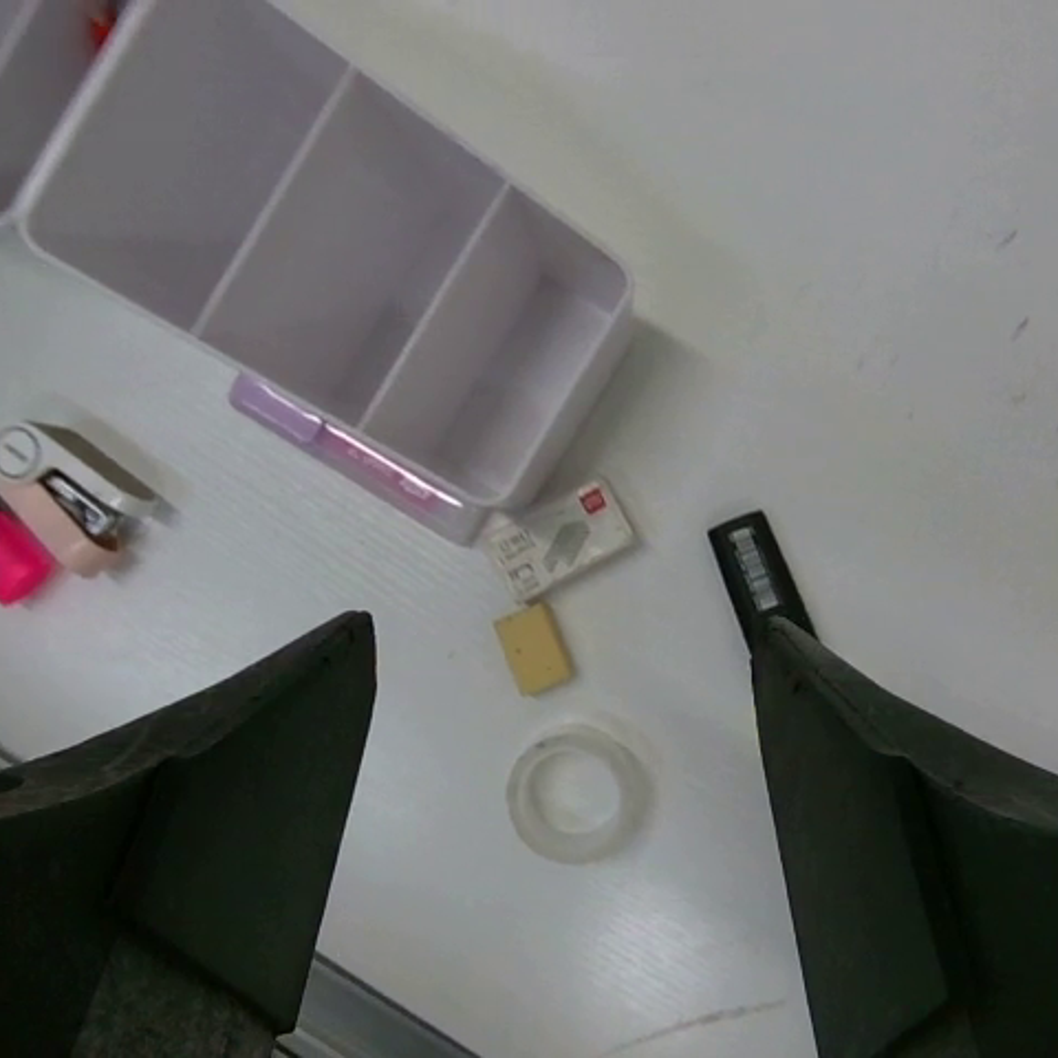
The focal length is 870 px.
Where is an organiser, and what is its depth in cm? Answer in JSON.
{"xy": [225, 175], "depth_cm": 28.1}
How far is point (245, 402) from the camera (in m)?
0.353
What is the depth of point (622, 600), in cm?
35.5
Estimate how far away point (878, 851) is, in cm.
8.2
